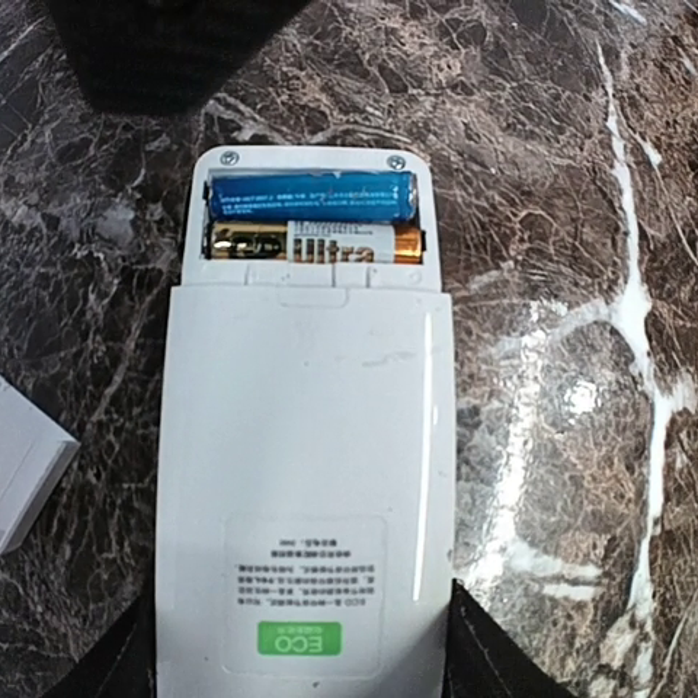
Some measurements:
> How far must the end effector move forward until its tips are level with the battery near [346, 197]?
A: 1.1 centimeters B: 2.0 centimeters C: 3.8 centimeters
C
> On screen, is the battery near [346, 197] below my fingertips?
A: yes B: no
B
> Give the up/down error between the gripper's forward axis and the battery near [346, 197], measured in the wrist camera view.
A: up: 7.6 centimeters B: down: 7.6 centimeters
A
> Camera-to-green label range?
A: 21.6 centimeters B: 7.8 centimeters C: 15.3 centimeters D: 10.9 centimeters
B
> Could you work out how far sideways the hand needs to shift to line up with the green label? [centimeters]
left: 0.4 centimeters
